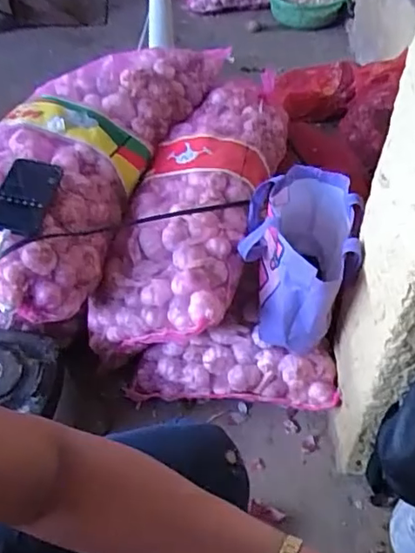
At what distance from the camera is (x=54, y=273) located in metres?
0.815

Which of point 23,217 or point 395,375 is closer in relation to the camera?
point 395,375

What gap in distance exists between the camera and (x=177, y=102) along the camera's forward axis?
1.160 meters

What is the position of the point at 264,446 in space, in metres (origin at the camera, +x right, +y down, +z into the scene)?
(0.101, 0.297, 0.963)

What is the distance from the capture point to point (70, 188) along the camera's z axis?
922mm

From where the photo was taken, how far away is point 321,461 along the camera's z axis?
36.79 inches

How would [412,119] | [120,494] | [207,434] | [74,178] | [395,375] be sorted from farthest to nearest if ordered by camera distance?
[74,178]
[395,375]
[412,119]
[207,434]
[120,494]

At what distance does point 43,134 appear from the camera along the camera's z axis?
0.974 metres

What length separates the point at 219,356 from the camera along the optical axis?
0.945 m

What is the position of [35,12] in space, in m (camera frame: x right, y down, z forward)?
(-0.681, -1.042, 2.206)

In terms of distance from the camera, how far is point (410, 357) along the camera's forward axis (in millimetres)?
693

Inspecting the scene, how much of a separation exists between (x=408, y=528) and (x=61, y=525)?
1.895ft

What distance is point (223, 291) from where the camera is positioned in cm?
87.4

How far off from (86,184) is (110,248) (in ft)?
0.430

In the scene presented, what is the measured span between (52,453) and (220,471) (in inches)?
5.80

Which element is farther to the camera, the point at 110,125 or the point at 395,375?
the point at 110,125

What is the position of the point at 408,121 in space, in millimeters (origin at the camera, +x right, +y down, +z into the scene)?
(231, -178, 628)

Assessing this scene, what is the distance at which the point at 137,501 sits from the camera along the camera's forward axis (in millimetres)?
370

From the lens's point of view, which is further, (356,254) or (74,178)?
(74,178)

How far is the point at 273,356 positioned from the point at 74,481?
23.66 inches

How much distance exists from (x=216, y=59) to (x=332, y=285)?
67.3 cm

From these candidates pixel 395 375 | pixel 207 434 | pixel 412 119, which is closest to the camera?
pixel 207 434

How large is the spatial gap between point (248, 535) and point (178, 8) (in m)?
2.316
